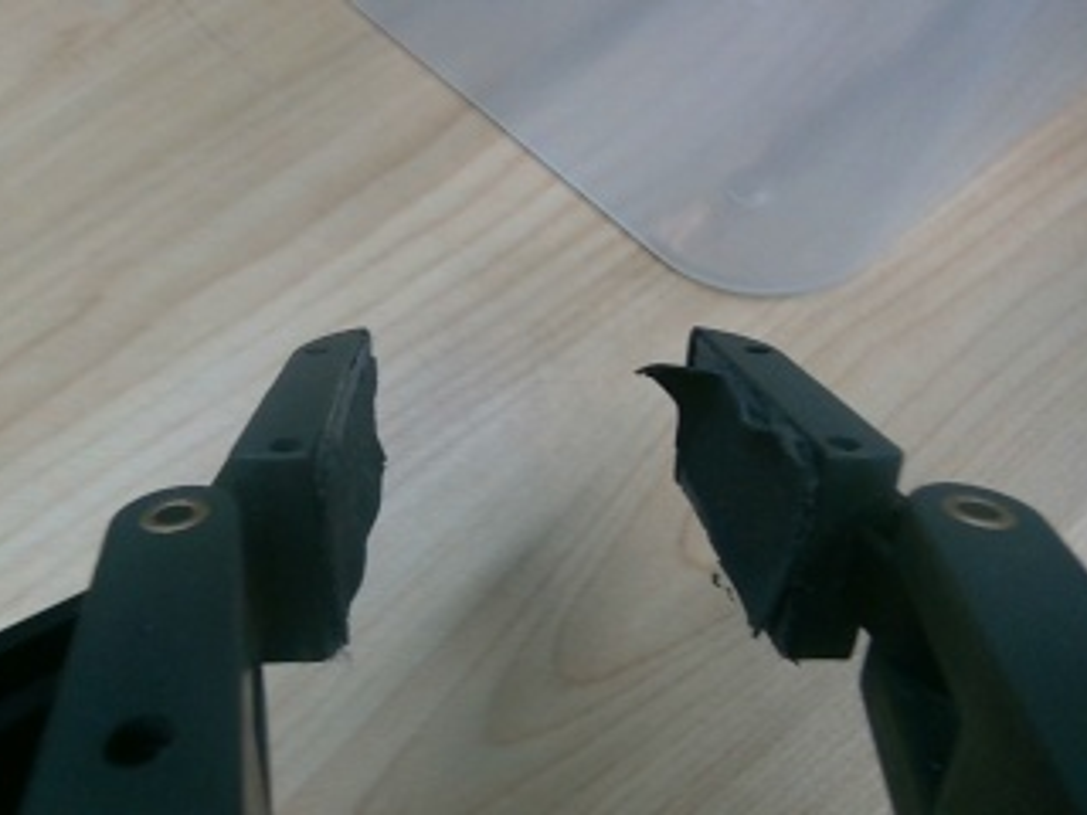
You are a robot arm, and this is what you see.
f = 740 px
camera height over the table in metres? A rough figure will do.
0.14 m

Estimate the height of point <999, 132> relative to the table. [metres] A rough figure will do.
0.00 m

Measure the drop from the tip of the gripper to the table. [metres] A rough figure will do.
0.03 m

